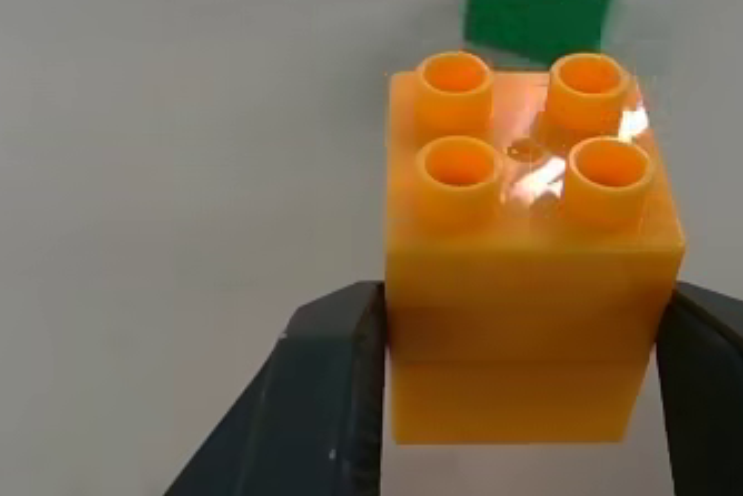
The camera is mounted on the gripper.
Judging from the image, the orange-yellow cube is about 4.6 centimeters long.
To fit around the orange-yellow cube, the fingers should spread 3.1 centimeters.
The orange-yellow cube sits 9.1 centimeters from the camera.
